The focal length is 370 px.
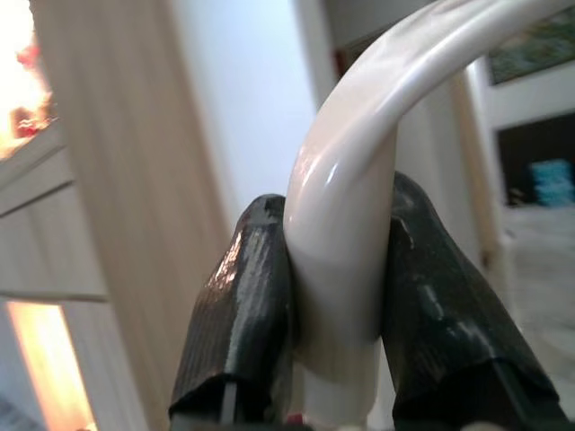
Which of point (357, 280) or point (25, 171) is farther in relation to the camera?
point (25, 171)

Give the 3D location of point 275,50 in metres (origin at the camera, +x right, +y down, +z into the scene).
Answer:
(-0.037, -0.390, 0.896)

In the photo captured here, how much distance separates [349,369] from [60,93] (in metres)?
0.96

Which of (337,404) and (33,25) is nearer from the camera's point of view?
(337,404)

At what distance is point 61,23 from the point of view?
82.5cm

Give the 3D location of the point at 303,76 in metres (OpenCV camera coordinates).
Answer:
(0.031, -0.324, 0.891)

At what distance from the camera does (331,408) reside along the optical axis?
82mm

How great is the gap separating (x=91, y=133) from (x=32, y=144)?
6.87 inches

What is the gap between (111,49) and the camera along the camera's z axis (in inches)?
34.54

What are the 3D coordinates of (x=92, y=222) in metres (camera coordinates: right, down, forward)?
(-0.462, 0.033, 0.839)

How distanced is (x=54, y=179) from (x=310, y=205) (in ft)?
3.24

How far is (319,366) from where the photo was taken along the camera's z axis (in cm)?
7.7

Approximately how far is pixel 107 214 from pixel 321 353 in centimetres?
90.7

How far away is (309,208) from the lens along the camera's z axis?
63 mm

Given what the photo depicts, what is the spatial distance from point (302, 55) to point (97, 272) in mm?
717

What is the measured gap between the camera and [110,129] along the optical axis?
0.87 meters

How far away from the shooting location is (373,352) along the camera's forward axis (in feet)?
0.25

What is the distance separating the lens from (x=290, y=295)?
62 millimetres

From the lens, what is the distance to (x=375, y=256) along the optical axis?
0.07m

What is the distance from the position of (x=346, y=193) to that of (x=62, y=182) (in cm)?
96.3

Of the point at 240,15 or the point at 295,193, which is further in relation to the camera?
the point at 240,15
